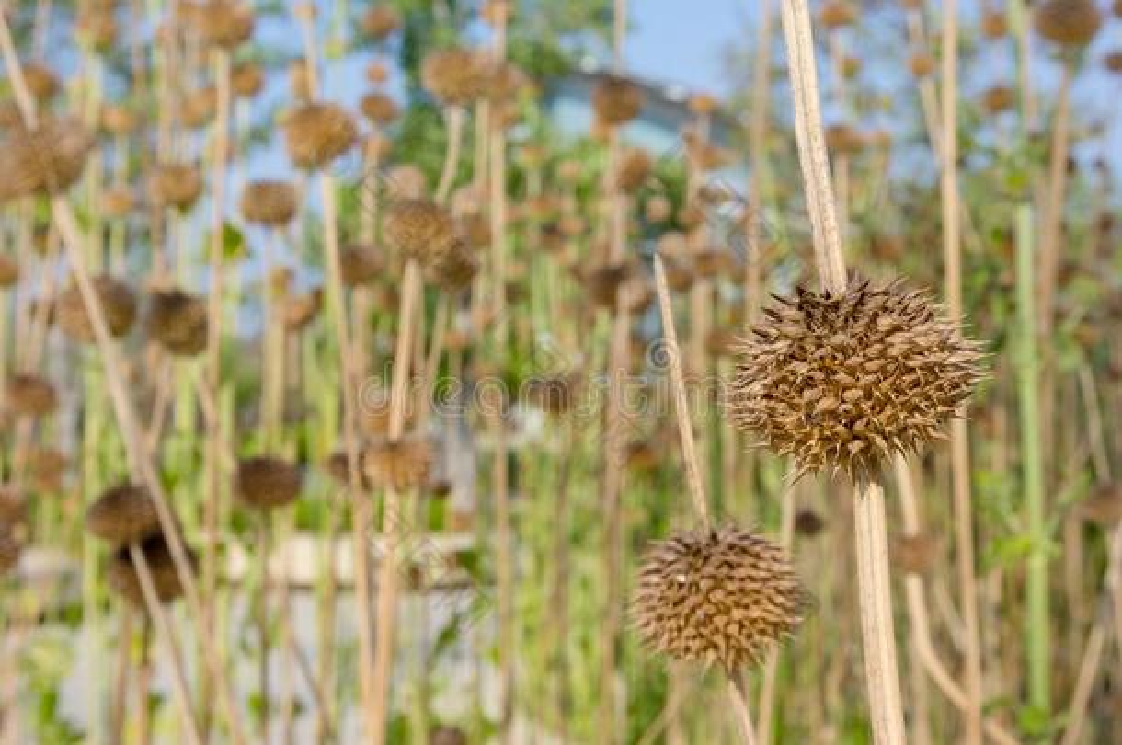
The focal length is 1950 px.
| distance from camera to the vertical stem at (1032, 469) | 84 cm |
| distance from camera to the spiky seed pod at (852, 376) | 40 cm |
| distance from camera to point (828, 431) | 40 cm |
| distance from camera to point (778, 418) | 41 cm |
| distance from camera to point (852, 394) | 40 cm |
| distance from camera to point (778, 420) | 41 cm |
